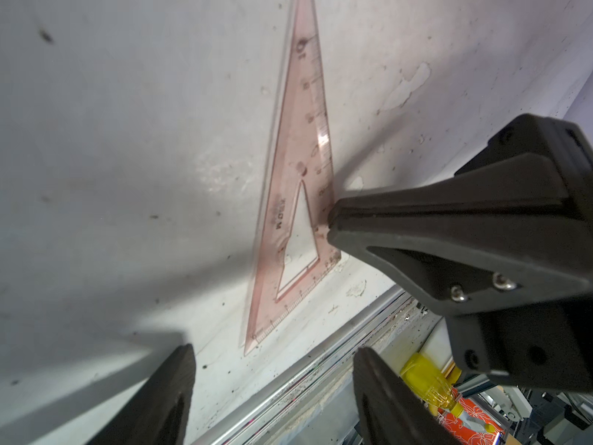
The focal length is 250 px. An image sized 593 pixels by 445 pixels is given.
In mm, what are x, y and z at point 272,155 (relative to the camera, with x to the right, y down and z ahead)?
(-8, -20, 81)

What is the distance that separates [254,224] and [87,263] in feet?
0.160

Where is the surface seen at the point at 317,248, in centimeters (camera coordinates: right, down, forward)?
(1.0, 1.2, 12.7)

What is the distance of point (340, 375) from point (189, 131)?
0.965 ft

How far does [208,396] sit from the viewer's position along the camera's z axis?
4.87 inches

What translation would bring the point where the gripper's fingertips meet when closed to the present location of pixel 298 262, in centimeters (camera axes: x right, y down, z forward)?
(0.8, -3.1, 2.6)

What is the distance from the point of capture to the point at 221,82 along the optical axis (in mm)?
59

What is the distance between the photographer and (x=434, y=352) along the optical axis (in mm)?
740

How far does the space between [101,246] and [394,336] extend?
408 mm

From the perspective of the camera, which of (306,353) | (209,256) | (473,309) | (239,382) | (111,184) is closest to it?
(111,184)

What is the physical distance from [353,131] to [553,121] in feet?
0.287

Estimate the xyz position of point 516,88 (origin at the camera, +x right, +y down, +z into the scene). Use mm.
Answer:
(180, -104, 218)

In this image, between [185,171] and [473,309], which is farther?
[473,309]

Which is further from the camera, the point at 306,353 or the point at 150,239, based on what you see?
the point at 306,353

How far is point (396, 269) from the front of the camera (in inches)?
4.59

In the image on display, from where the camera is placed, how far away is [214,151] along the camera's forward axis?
0.217 feet

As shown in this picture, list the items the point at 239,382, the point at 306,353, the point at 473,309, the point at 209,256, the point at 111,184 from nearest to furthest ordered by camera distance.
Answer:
the point at 111,184, the point at 209,256, the point at 473,309, the point at 239,382, the point at 306,353

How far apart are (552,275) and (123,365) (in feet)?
0.463

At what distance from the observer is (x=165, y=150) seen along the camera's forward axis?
0.058 metres

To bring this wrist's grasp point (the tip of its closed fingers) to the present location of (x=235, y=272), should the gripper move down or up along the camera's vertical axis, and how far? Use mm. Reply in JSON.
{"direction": "up", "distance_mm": 32}

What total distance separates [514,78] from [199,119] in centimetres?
25.2

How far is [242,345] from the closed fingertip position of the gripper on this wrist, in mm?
35

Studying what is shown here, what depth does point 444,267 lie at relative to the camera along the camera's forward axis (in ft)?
0.406

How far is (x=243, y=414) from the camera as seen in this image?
0.167m

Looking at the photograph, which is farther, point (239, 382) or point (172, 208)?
point (239, 382)

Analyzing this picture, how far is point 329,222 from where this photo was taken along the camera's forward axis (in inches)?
4.41

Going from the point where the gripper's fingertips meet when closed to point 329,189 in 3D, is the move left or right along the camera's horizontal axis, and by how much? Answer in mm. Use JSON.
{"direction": "right", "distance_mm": 21}
